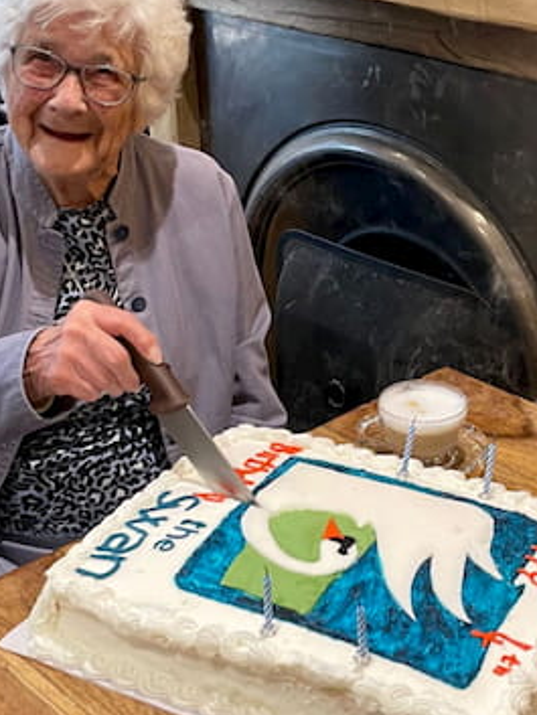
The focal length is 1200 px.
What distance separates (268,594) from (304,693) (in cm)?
8

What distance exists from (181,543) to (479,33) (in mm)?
1045

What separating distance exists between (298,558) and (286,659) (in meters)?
0.13

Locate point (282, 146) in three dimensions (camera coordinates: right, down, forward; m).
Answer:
(0.03, -0.39, 2.21)

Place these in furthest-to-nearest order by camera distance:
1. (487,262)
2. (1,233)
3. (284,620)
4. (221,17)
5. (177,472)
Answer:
(221,17) > (487,262) > (1,233) > (177,472) > (284,620)

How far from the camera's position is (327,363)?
2264mm

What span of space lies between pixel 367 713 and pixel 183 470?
1.19ft

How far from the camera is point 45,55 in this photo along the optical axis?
140cm

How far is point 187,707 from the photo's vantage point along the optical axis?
3.20 ft

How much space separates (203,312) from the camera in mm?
1521

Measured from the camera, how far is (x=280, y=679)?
0.93 meters

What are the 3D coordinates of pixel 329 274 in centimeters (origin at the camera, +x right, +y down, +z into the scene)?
(11, -15, 220)

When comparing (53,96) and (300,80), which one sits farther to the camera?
(300,80)

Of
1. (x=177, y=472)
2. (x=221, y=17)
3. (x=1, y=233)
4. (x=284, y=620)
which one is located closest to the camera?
(x=284, y=620)

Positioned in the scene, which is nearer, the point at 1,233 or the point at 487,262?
the point at 1,233

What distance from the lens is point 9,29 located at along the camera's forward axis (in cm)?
142

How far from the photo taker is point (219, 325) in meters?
1.53

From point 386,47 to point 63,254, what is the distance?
2.51ft

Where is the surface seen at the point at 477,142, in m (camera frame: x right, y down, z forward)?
(0.32, -0.33, 1.85)

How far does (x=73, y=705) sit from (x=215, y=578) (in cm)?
15

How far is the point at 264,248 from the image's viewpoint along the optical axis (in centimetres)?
234

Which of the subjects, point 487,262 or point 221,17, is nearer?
point 487,262

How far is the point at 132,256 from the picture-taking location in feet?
4.80
